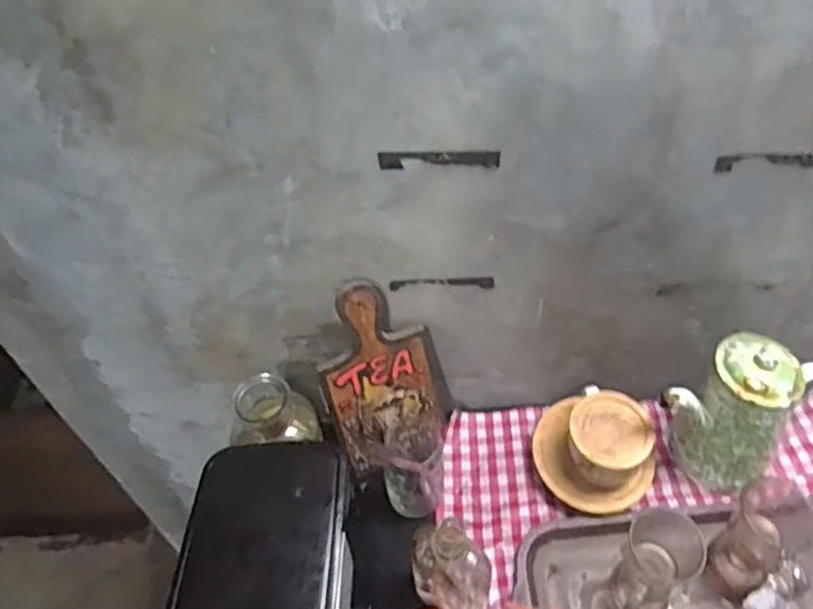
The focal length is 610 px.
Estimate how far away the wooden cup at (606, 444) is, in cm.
77.4
